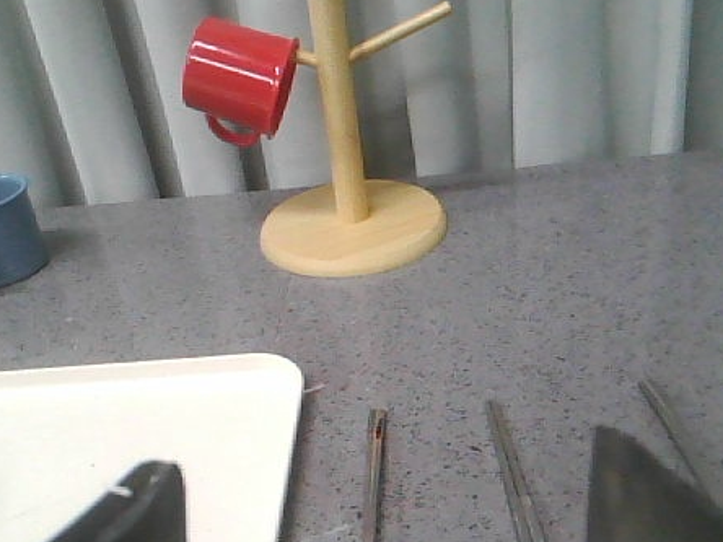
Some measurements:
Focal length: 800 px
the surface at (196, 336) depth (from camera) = 54 centimeters
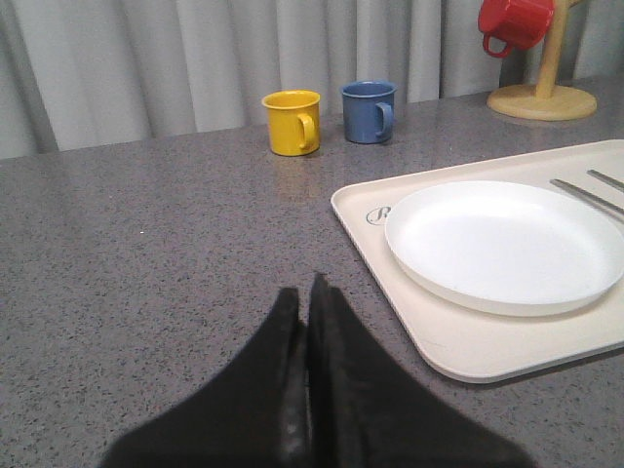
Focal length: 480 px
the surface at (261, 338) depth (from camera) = 9 centimeters
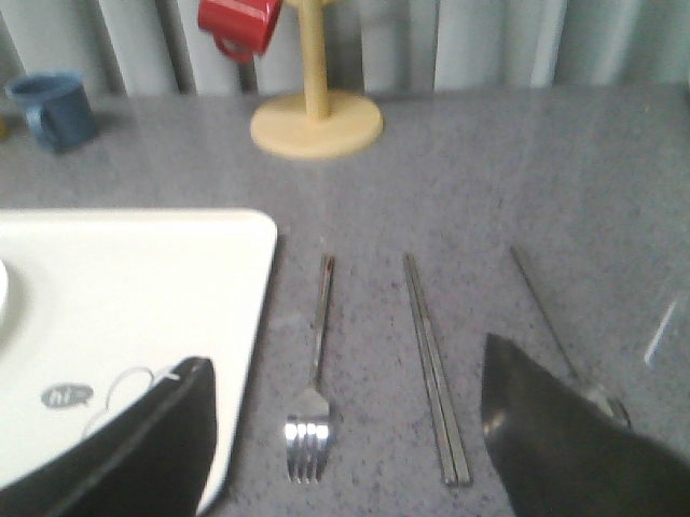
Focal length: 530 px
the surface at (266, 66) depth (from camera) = 67 centimeters
